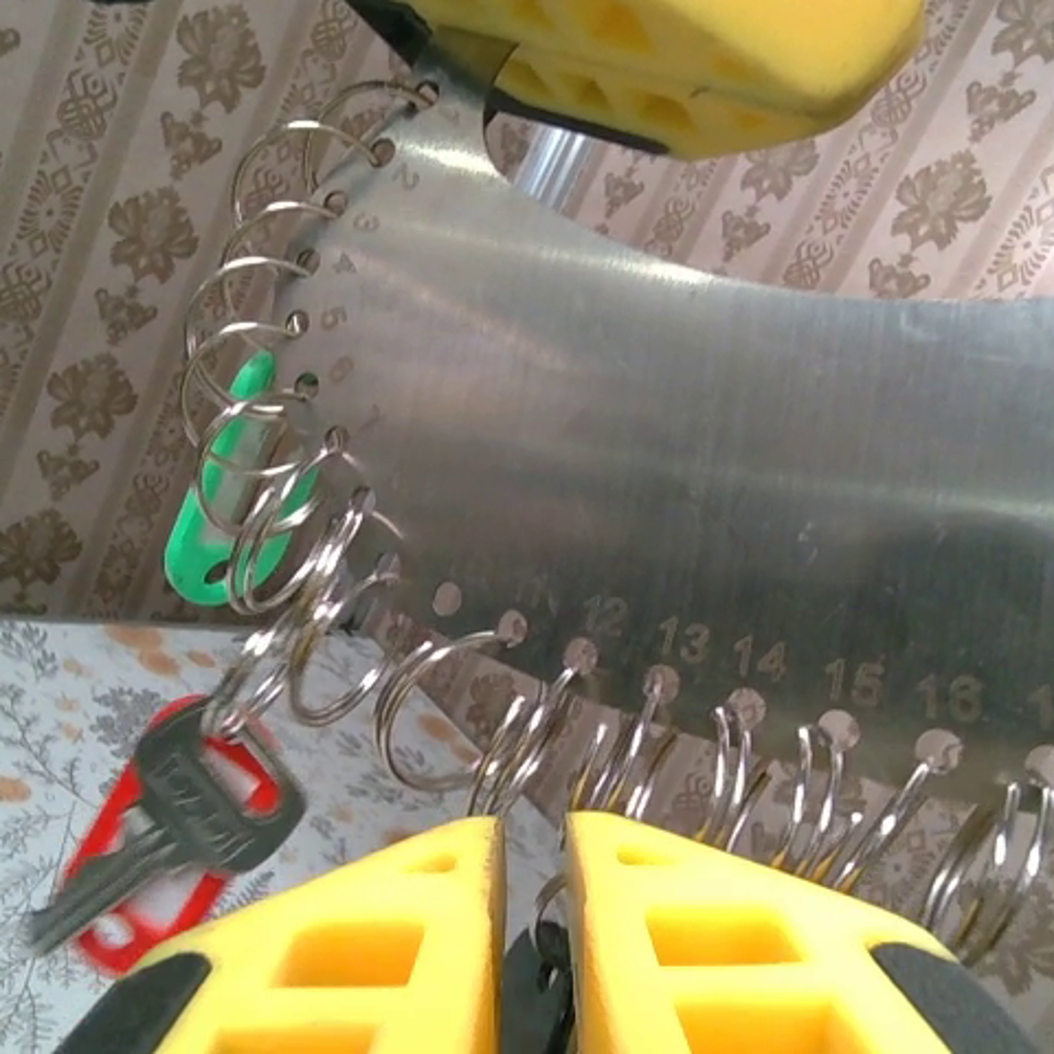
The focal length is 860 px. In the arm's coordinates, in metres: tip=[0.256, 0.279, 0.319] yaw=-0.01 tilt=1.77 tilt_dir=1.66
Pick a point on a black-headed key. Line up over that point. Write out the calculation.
Black-headed key: pixel (183, 833)
Spot straight below the gripper: below the image
Error right in the image ≈ -0.039 m
Error up in the image ≈ 0.019 m
Image right, in the arm's axes = (cos(yaw), sin(yaw)) = (cos(-0.01), sin(-0.01)) = (1.000, -0.010)
Image up, in the arm's axes = (-sin(yaw), cos(yaw)) = (0.010, 1.000)
Move = error right × image right + error up × image up = -0.039 × (1.000, -0.010) + 0.019 × (0.010, 1.000) = (-0.039, 0.019) m
Target = tip + move = (0.256, 0.279) + (-0.039, 0.019) = (0.217, 0.298) m
Distance to move = √((-0.039)² + 0.019²) = 0.043 m
Lined up before the move (within 0.02 m)? 0.043 ≥ 0.02, so no
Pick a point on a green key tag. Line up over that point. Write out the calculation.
Green key tag: pixel (231, 501)
Spot straight below the gripper: below the image
Error right in the image ≈ -0.054 m
Error up in the image ≈ 0.044 m
Image right, in the arm's axes = (cos(yaw), sin(yaw)) = (cos(-0.01), sin(-0.01)) = (1.000, -0.010)
Image up, in the arm's axes = (-sin(yaw), cos(yaw)) = (0.010, 1.000)
Move = error right × image right + error up × image up = -0.054 × (1.000, -0.010) + 0.044 × (0.010, 1.000) = (-0.054, 0.045) m
Target = tip + move = (0.256, 0.279) + (-0.054, 0.045) = (0.202, 0.324) m
Distance to move = √((-0.054)² + 0.045²) = 0.070 m
Lined up before the move (within 0.02 m)? 0.070 ≥ 0.02, so no
